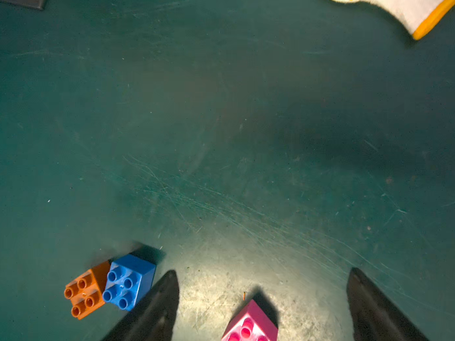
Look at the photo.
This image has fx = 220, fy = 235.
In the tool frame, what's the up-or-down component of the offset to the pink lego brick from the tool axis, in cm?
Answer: down: 9.4 cm
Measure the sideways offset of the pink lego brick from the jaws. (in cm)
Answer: left: 1.0 cm
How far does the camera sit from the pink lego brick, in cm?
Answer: ~16.6 cm
